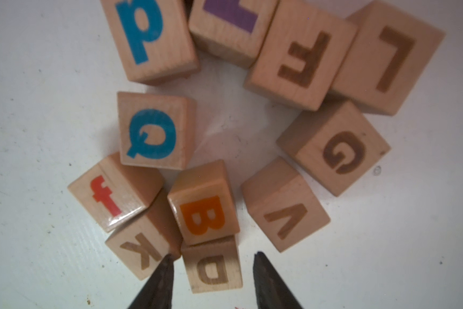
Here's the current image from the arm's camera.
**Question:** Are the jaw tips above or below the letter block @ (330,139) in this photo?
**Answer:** The jaw tips appear below the letter block @ (330,139) in the photo.

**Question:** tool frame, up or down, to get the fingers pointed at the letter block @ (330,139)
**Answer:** The gripper should go up.

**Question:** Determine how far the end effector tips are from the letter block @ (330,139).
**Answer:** About 7.9 centimetres from the letter block @ (330,139).

